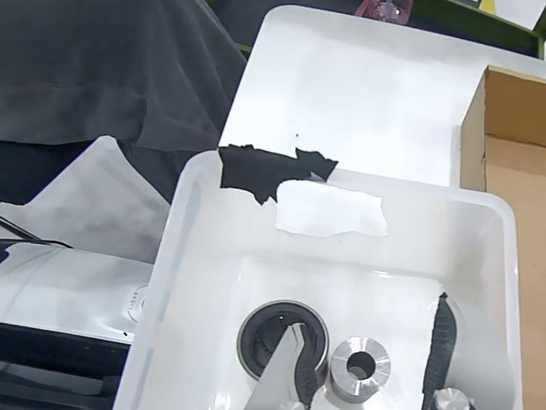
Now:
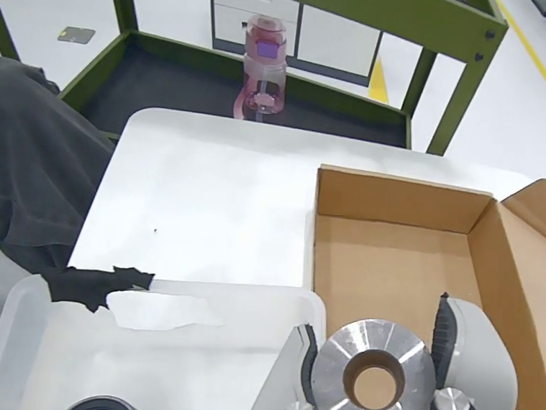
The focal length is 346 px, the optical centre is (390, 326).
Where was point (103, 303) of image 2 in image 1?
[273, 194]
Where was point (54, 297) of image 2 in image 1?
[223, 182]
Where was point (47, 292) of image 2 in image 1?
[219, 175]
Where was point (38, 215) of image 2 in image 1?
[173, 115]
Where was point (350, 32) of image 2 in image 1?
out of view
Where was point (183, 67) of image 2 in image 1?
out of view
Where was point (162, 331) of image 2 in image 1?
[317, 238]
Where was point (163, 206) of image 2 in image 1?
[305, 109]
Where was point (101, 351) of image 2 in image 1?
[249, 254]
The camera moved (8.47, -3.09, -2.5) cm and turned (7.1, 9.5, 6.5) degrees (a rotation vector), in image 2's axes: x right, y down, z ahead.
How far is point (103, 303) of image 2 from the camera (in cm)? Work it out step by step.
In image 1: (273, 194)
Lens distortion: too large to triangulate
Estimated depth ≈ 23.5 cm
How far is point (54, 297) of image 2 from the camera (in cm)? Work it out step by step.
In image 1: (223, 182)
Lens distortion: too large to triangulate
Estimated depth ≈ 22.5 cm
